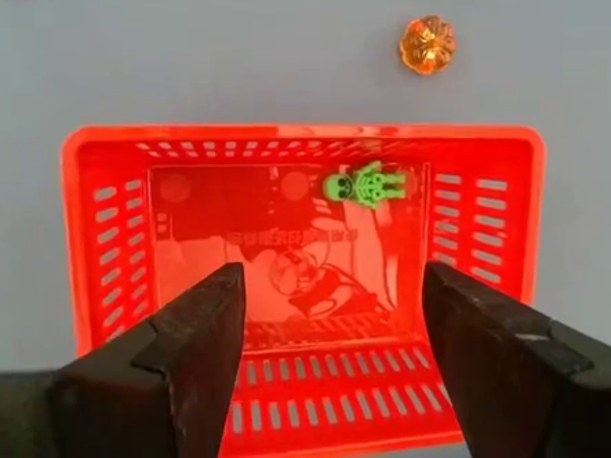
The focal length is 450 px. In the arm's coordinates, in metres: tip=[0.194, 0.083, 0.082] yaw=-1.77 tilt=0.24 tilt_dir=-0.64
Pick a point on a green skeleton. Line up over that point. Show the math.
Green skeleton: at (360, 188)
Spot straight below the gripper: (300, 221)
Error right in the picture ~ 0.024 m
Error up in the picture ~ 0.015 m
Picture right, in the arm's axes = (cos(yaw), sin(yaw)) = (cos(-1.77), sin(-1.77)) = (-0.198, -0.980)
Picture up, in the arm's axes = (-sin(yaw), cos(yaw)) = (0.980, -0.198)
Move = error right * picture right + error up * picture up = 0.024 * (-0.198, -0.980) + 0.015 * (0.980, -0.198) = (0.010, -0.026) m
New position = tip + move = (0.194, 0.083) + (0.010, -0.026) = (0.204, 0.057) m
Length of the move = sqrt(0.010**2 + (-0.026)**2) = 0.028 m
Lined up before moving (within 0.02 m)? 0.028 >= 0.02, so no
